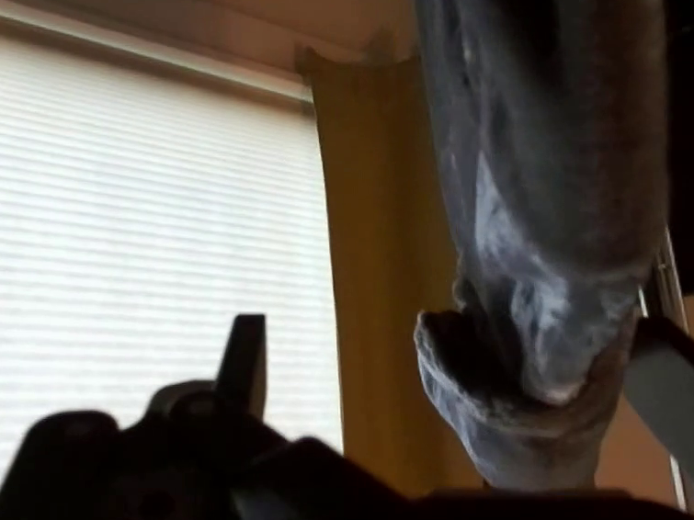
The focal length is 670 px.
Operator: Can you tell how far the spot at (398, 185) is from the camera? No need to be exact. Tell me briefly.
Robot: Approximately 1.5 metres.
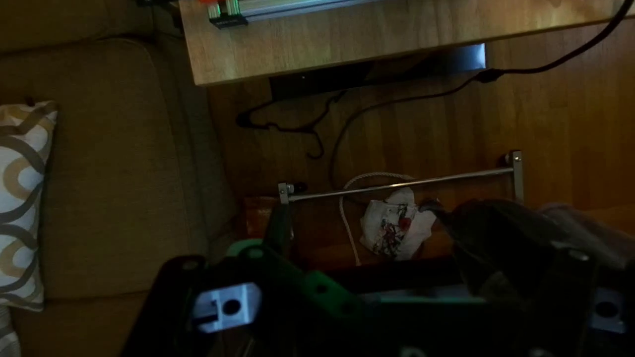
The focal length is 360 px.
Operator: Can you tell how far the spot at (291, 131) is from the camera? No need to be exact. Tell me briefly.
Robot: Approximately 1.3 metres.
